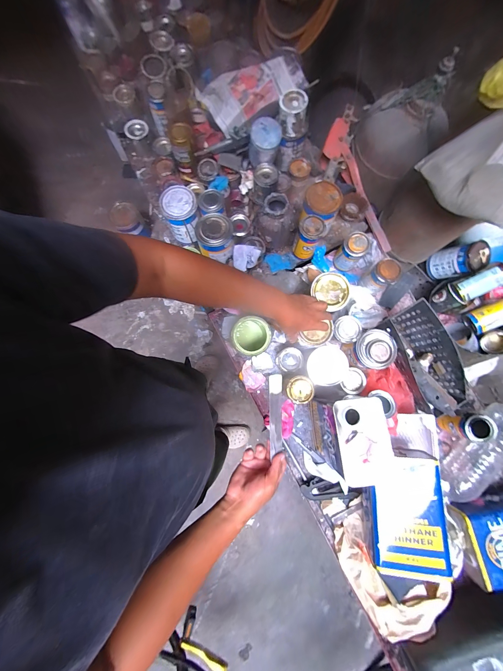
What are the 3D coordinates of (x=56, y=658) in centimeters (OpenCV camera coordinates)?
(-13.2, 21.9, 16.7)

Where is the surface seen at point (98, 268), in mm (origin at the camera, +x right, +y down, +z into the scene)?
(-165, -72, 266)

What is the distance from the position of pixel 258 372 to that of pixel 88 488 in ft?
1.854

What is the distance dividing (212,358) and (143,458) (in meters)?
1.130

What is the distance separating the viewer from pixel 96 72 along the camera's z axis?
2.899 ft

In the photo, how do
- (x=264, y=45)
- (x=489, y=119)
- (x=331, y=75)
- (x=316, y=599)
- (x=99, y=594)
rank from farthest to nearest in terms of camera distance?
1. (x=316, y=599)
2. (x=331, y=75)
3. (x=264, y=45)
4. (x=489, y=119)
5. (x=99, y=594)

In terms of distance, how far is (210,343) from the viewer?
1439 millimetres

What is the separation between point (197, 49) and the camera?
2.540 feet

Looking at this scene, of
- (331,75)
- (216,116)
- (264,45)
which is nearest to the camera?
(216,116)

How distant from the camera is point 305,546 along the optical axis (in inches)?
50.47

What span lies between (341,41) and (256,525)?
7.268ft

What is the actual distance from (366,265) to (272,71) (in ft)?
1.995

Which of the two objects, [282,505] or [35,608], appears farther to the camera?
[282,505]

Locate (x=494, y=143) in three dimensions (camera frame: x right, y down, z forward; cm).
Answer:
(45.5, -35.9, 46.2)

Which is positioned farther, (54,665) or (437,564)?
(437,564)

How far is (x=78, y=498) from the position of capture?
0.689 ft

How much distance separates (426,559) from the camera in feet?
1.803

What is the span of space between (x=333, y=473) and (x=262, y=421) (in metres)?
0.658

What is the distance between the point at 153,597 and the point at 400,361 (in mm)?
692

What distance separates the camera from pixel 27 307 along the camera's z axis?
210mm

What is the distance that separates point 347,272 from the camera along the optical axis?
2.621 feet

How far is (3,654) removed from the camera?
0.147 m

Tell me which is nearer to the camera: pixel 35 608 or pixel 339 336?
pixel 35 608
